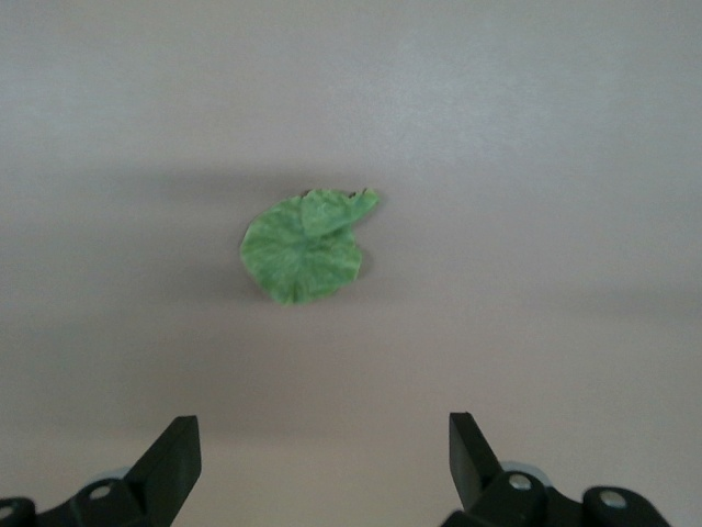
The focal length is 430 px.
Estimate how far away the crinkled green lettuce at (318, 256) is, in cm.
42.2
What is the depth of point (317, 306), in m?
0.433
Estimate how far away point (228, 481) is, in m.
0.495
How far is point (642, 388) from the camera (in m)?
0.447
